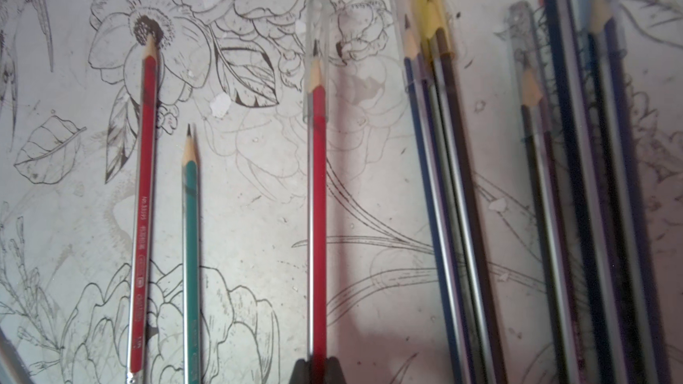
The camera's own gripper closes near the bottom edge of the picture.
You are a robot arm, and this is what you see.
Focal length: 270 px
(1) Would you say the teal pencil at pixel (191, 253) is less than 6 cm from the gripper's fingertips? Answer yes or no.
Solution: No.
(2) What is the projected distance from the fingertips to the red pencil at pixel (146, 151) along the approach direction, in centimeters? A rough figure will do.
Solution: The red pencil at pixel (146, 151): 7 cm.
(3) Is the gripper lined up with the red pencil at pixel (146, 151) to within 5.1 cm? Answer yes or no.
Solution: No.
